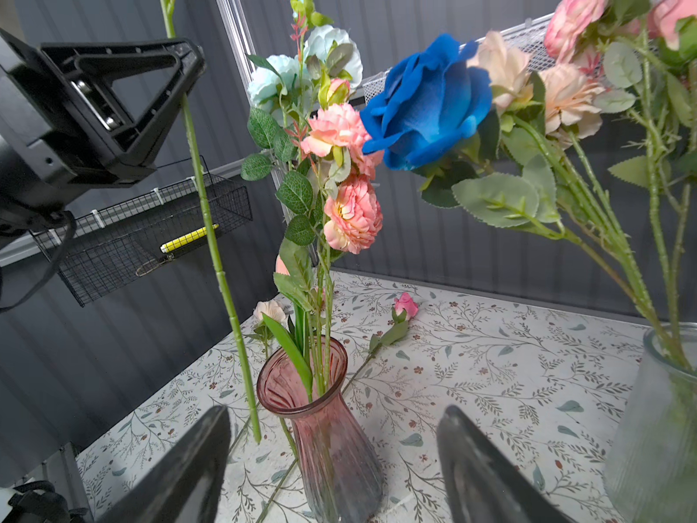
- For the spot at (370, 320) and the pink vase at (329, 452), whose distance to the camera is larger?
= spot at (370, 320)
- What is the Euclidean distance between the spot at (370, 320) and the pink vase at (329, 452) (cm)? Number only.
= 39.2
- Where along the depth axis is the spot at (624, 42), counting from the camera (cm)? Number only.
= 26.2
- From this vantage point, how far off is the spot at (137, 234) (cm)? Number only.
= 62.9
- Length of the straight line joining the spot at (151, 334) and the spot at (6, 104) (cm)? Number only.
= 69.1
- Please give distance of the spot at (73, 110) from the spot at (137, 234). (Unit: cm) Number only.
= 57.6
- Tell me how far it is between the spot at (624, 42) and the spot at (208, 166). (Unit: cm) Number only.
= 78.6
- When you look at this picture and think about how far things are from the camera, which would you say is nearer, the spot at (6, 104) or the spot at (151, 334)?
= spot at (6, 104)
